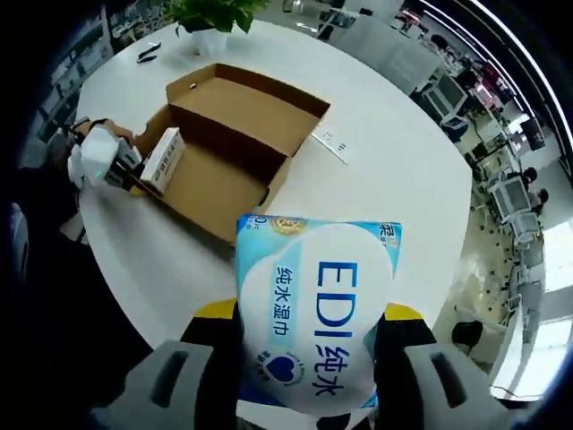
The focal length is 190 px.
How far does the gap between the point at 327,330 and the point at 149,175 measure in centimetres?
33.8

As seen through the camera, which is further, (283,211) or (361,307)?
(283,211)

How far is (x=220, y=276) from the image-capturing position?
0.936ft

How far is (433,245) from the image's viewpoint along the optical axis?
403 millimetres

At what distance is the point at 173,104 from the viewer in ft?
0.831

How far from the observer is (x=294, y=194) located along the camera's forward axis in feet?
1.161

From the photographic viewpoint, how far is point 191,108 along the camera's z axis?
259mm

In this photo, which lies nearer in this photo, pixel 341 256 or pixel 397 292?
pixel 341 256

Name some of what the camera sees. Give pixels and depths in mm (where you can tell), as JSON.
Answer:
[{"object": "white slip", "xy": [332, 144], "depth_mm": 410}, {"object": "desk", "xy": [395, 170], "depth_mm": 435}, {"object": "shoe box", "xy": [235, 144], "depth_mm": 294}, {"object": "potted plant", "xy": [210, 19]}]

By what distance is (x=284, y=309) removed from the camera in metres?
0.080

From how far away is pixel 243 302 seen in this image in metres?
0.082

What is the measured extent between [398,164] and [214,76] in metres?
0.523

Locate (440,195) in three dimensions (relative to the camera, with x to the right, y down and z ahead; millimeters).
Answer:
(430, -70, 461)

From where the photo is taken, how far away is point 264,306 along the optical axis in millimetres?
81

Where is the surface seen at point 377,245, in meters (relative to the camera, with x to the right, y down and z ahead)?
(0.036, 0.013, 0.083)

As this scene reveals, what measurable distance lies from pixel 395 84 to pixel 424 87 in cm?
168.8

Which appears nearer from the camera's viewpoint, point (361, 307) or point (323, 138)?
point (361, 307)

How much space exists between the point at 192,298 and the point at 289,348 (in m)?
0.269
